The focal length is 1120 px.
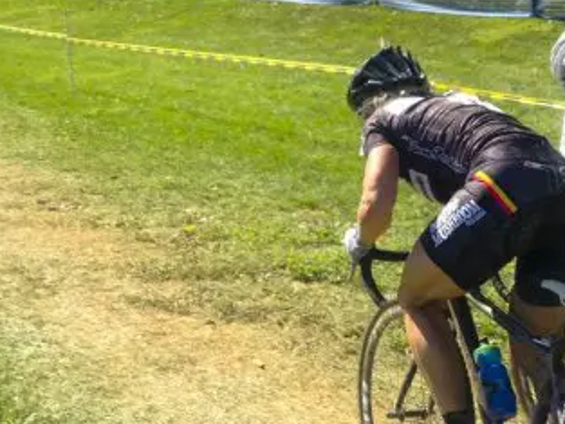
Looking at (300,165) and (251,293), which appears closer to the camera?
(251,293)

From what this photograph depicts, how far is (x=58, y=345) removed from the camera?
288 inches

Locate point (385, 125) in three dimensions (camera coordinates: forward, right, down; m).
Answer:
(4.54, 0.42, -0.35)

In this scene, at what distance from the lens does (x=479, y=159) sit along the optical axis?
417cm

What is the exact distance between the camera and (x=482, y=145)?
13.8ft

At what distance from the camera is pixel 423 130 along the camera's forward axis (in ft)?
14.6

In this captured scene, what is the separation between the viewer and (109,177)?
11.7 m

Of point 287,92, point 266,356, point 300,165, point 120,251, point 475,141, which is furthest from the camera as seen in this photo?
point 287,92

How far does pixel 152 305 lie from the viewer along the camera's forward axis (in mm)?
7998

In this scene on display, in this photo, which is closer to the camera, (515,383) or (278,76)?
(515,383)

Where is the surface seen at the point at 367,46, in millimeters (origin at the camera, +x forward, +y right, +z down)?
(20796, 1585, -3098)

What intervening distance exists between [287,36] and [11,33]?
8.50m

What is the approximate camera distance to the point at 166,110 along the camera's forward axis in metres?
15.1

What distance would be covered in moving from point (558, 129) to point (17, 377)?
24.6ft

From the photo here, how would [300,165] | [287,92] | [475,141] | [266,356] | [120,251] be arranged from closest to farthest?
1. [475,141]
2. [266,356]
3. [120,251]
4. [300,165]
5. [287,92]

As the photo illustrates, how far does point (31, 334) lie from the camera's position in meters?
7.53

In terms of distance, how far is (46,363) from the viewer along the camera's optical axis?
7.02m

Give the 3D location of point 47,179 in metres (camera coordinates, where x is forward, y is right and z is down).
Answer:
(11.79, -2.42, -0.34)

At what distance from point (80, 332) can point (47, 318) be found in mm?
401

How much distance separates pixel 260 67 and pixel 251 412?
13017 mm

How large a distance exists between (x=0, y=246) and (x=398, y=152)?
5.79 metres

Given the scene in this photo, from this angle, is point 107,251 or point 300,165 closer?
point 107,251

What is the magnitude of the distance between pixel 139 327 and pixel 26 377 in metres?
1.00
